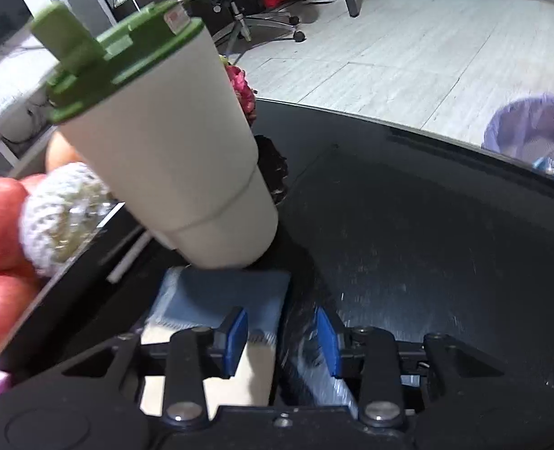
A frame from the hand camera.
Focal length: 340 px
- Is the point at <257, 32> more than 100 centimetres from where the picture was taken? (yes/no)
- Yes.
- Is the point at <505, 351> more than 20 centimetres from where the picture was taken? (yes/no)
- No.
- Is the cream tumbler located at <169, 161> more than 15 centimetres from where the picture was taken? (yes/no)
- No.
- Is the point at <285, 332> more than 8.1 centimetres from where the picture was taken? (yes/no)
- Yes.
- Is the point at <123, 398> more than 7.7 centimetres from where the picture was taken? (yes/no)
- No.
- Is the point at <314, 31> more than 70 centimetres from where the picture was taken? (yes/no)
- Yes.
